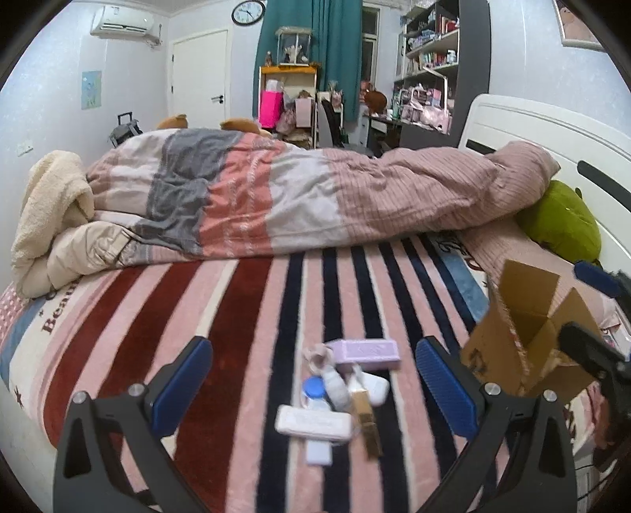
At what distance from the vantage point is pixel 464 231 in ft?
1.95

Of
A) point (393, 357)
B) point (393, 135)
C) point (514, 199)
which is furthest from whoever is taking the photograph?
point (393, 135)

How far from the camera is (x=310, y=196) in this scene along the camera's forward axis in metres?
0.51

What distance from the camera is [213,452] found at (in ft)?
0.65

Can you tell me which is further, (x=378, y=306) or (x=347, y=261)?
(x=347, y=261)

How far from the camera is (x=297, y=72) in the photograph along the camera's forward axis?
6.403 ft

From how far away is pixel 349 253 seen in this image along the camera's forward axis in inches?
21.45

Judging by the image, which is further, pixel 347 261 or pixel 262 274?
pixel 347 261

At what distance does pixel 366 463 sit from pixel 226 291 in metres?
0.35

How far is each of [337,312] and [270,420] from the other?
0.690ft

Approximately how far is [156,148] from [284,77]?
235.6 cm

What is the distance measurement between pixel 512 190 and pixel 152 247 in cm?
89.0

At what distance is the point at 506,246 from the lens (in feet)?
1.58

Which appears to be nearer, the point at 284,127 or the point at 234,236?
the point at 234,236

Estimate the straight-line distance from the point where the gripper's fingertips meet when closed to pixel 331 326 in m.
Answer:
0.25

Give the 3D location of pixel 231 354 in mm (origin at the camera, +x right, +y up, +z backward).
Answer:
(-119, -124, -314)

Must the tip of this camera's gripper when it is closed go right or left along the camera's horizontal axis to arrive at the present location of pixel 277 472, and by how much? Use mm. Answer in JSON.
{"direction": "left", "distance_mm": 41}

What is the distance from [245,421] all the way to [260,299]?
0.21 meters

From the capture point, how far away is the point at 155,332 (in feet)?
1.04

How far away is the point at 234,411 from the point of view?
246 mm

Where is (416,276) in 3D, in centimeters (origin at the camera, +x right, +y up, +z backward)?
(21.9, -2.0, -49.1)

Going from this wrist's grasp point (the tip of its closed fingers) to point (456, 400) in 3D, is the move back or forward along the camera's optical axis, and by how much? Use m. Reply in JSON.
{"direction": "back", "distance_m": 0.062}

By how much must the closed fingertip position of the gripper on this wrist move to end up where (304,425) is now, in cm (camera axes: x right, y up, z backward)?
(-1.1, -14.0, -9.4)

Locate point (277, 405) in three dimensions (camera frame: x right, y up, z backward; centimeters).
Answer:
(-4.6, -17.1, -26.2)

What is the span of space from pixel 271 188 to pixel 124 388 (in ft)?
1.57

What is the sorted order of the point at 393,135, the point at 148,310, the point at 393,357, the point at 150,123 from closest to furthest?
the point at 393,357 → the point at 148,310 → the point at 393,135 → the point at 150,123

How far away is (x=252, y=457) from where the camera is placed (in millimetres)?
202
